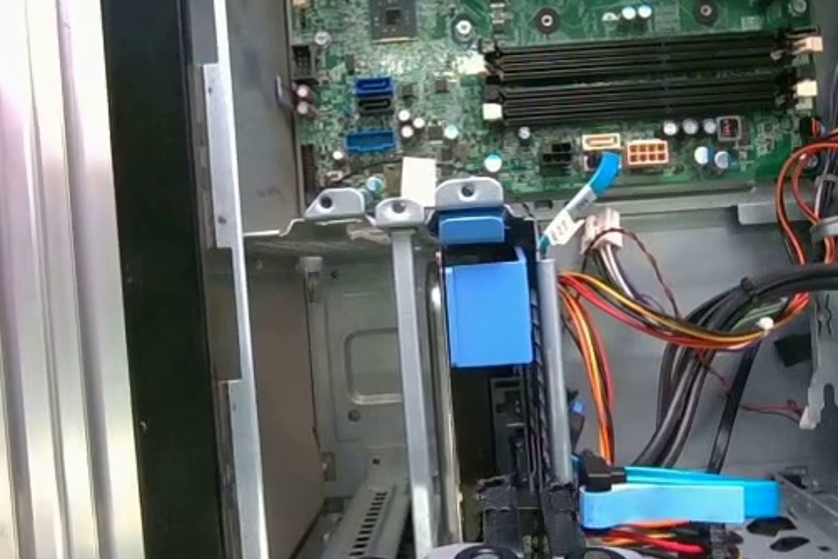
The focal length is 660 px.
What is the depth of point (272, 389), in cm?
25.1
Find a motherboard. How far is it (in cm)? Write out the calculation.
Pixel: (504, 24)
Edge pixels: (292, 33), (800, 33)
Apparent size = 800 - 292 = 508 px
True size ≈ 23.4 cm
Depth = focal length × true size / apparent size = 660 × 23.4 / 508 = 30.4 cm
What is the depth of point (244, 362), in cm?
16.1
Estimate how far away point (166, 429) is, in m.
0.153
